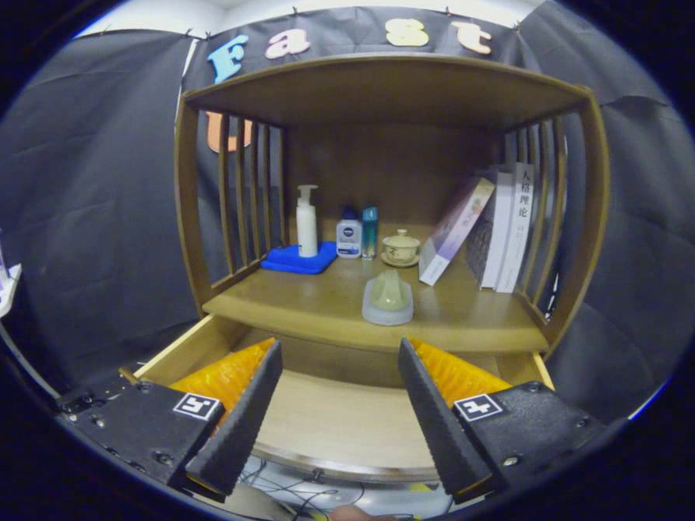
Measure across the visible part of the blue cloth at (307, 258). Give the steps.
Real size ~ 16.7 cm
Edge pixels: (261, 263), (336, 256)
Size in the image = sqrt((336 - 261)**2 + (263 - 256)**2) = 75 px
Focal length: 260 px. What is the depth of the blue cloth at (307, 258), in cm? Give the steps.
Depth = focal length * real size / size in the image = 260 * 16.7 / 75 = 57.9 cm
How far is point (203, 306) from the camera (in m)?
0.363
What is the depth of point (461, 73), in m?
0.192
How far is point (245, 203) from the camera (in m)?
0.485
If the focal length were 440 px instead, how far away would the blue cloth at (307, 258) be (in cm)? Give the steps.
Depth = focal length * real size / size in the image = 440 * 16.7 / 75 = 98.0 cm
